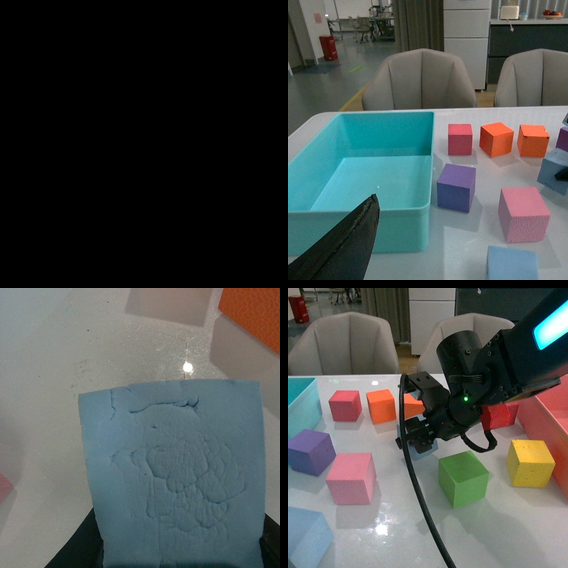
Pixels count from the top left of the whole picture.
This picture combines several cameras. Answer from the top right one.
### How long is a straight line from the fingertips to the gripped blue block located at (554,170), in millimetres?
386 millimetres

